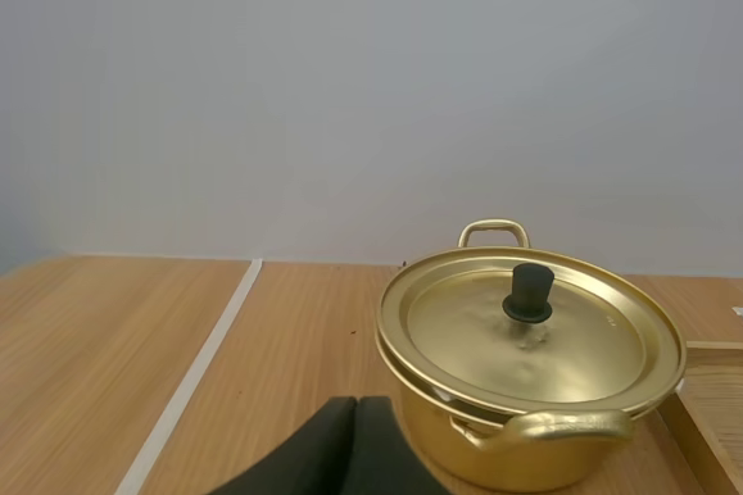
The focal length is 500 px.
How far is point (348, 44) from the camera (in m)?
0.39
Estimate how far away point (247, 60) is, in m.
0.40
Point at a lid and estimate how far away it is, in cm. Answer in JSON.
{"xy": [557, 334], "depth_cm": 26.9}
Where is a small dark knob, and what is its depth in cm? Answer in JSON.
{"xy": [526, 304], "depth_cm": 27.1}
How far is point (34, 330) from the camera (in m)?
0.38
